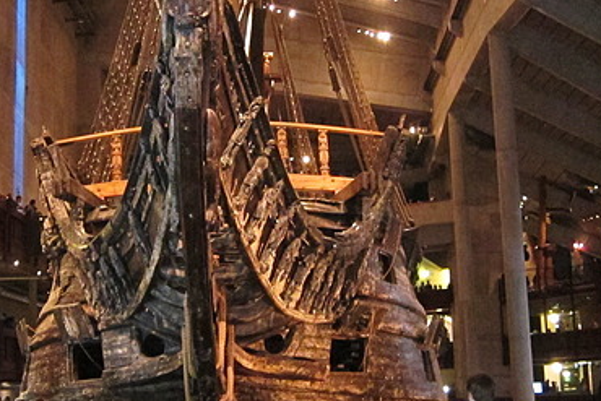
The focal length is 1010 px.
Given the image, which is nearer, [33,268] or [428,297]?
[33,268]

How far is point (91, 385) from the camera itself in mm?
10132

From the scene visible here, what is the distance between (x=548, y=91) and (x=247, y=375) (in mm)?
16994

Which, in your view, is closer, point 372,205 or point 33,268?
point 372,205

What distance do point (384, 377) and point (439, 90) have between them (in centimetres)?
1900

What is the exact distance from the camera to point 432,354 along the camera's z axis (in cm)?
1339

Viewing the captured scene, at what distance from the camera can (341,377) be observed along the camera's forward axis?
1027cm

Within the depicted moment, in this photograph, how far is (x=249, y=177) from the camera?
31.5 ft

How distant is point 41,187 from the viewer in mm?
11587

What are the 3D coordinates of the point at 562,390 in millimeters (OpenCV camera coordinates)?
(7965, 5774, 31237)

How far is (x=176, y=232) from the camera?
29.1ft

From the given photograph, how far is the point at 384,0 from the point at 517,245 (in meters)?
10.3

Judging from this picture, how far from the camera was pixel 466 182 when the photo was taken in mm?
25980

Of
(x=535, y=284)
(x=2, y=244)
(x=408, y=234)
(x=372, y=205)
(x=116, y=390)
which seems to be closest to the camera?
(x=116, y=390)

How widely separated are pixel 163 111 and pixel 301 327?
274 cm

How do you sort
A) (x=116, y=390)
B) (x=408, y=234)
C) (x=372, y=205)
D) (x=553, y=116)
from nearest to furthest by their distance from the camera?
(x=116, y=390) → (x=372, y=205) → (x=408, y=234) → (x=553, y=116)

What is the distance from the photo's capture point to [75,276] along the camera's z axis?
11.6m

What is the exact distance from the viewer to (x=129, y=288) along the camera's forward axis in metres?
9.76

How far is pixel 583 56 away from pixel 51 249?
42.9 feet

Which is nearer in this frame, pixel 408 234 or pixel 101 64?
pixel 408 234

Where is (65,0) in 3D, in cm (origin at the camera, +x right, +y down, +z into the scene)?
(-757, -644, 3208)

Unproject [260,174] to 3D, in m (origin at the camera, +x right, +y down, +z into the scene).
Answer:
(-0.39, -0.25, 9.75)

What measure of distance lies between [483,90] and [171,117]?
1719 centimetres
